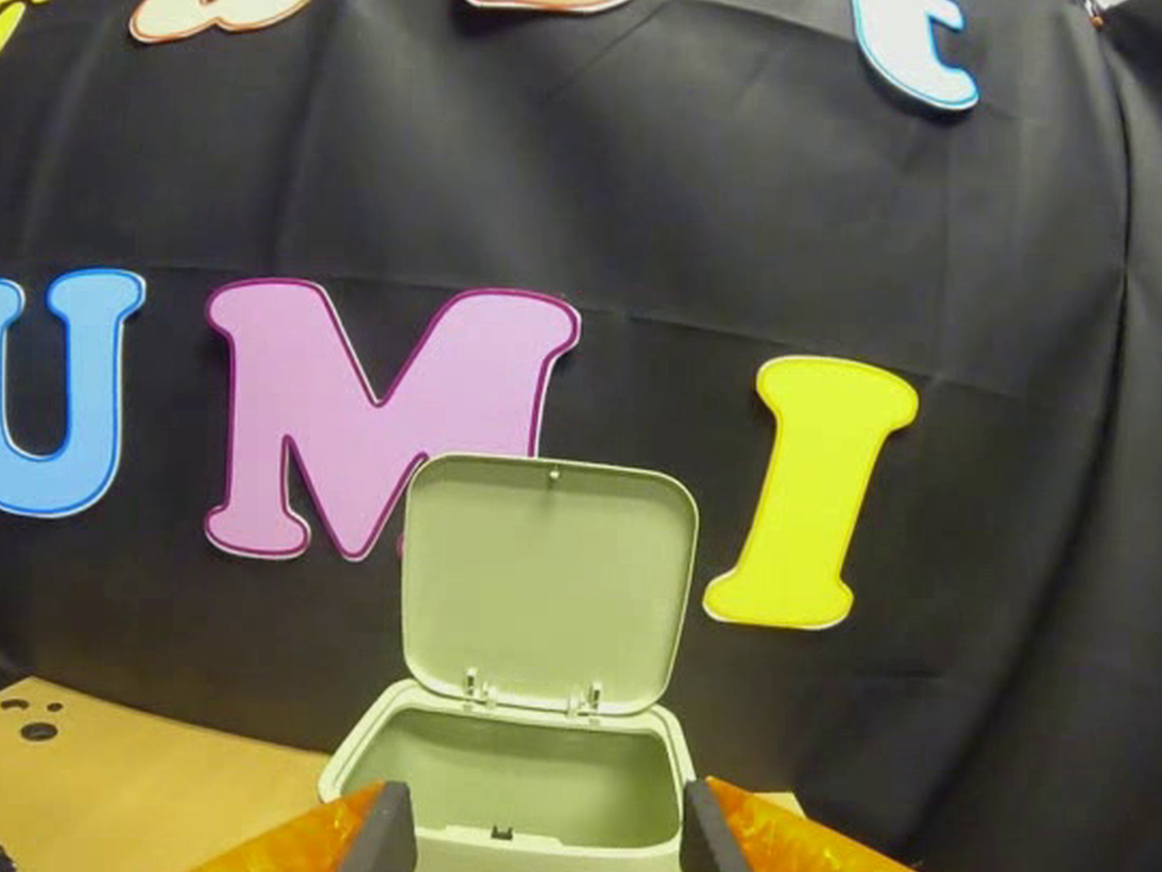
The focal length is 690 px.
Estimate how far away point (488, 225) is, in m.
0.551
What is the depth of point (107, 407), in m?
0.584
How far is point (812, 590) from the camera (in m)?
0.631
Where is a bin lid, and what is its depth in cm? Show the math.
Location: (543, 578)
Opposite edges: (402, 571), (687, 596)
Span in the image = sqrt((687 - 402)**2 + (596 - 571)**2) = 286 px
Actual span ~ 19.3 cm
Distance = focal length * actual span / span in the image = 690 * 19.3 / 286 = 46.6 cm
